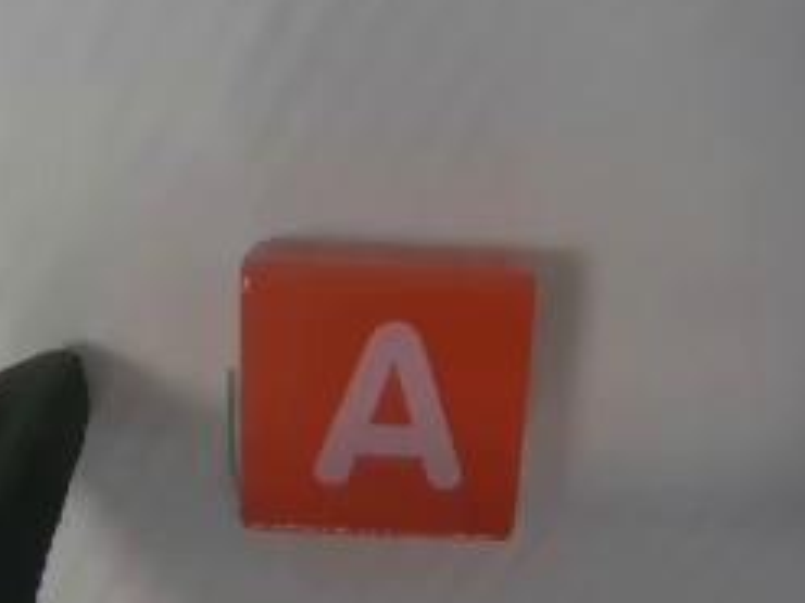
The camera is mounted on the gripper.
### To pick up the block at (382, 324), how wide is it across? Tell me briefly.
About 3.0 centimetres across.

